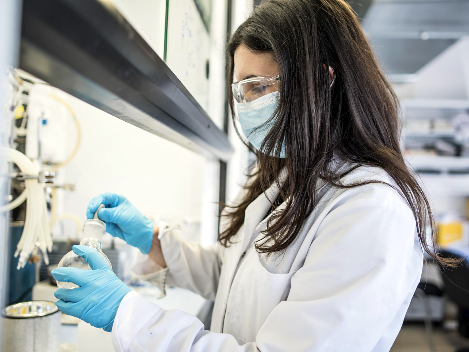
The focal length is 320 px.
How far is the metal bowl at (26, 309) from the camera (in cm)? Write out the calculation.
Opposite edges: (2, 312), (57, 306)
Real size ≈ 15.0 cm
Apparent size = √((57 - 2)² + (312 - 306)²) = 55 px
Distance = focal length × real size / apparent size = 320 × 15.0 / 55 = 87.3 cm
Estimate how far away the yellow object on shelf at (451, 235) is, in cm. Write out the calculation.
Opposite edges: (436, 233), (462, 233)
Real size ≈ 28.9 cm
Apparent size = 462 - 436 = 26 px
Distance = focal length × real size / apparent size = 320 × 28.9 / 26 = 355.7 cm
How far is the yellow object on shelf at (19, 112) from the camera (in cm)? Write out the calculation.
Opposite edges: (19, 104), (19, 118)
Real size ≈ 5.1 cm
Apparent size = 118 - 104 = 14 px
Distance = focal length × real size / apparent size = 320 × 5.1 / 14 = 116.6 cm
